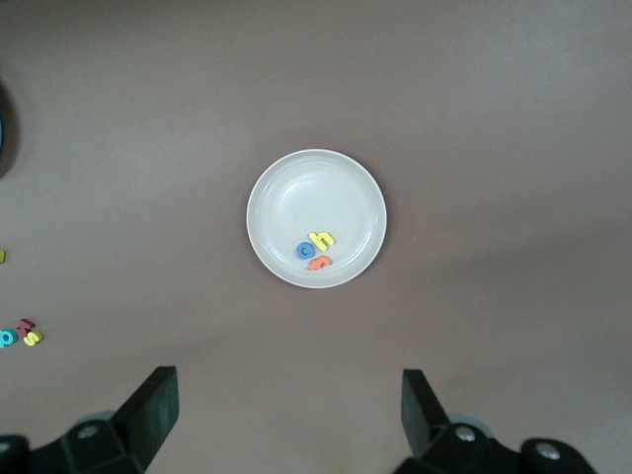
What's the distance to the point at <351, 315> from the camera position?
=> 23.2 inches
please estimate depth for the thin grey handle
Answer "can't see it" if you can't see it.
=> can't see it
What's the range from the camera to the beige plate? Answer "can't see it" if you can't see it.
=> 21.9 inches
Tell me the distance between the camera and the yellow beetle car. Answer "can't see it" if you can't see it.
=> can't see it
